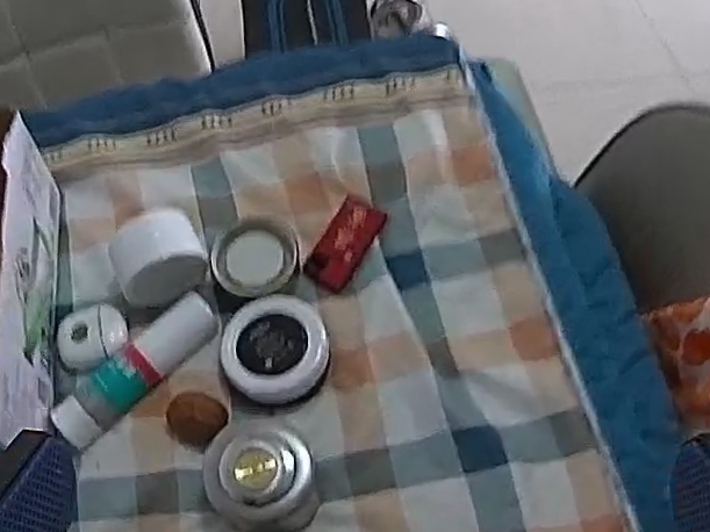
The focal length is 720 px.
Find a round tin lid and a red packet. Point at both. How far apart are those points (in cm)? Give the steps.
Round tin lid: at (253, 257), depth: about 50.1 cm
Red packet: at (346, 243), depth: about 50.5 cm
Offset across the image: about 6.6 cm
Depth offset = 50.5 - 50.1 = 0.4 cm
Total distance = sqrt(offset across the image^2 + depth offset^2) = sqrt(6.6^2 + 0.4^2) = 6.6 cm
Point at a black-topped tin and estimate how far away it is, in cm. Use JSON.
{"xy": [274, 350], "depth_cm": 45.4}
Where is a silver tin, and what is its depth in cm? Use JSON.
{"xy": [259, 474], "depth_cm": 39.4}
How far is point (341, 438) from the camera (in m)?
0.440
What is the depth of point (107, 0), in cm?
87.7
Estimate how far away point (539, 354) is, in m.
0.456
